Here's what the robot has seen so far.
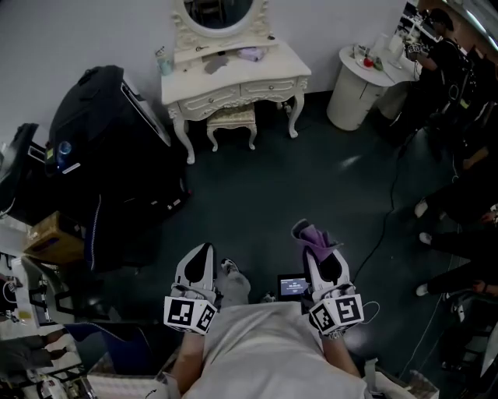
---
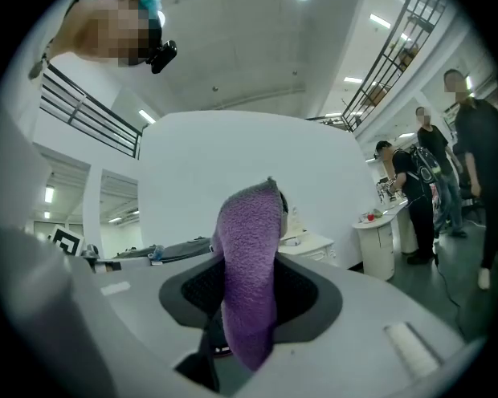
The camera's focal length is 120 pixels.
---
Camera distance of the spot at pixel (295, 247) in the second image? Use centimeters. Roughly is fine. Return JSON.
{"result_cm": 120}

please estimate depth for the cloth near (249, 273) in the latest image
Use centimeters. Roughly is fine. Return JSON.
{"result_cm": 9}

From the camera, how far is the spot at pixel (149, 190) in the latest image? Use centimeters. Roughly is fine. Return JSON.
{"result_cm": 187}

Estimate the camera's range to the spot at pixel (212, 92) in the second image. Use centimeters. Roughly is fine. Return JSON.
{"result_cm": 349}

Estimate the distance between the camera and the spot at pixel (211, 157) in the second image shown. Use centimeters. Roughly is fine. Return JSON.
{"result_cm": 176}

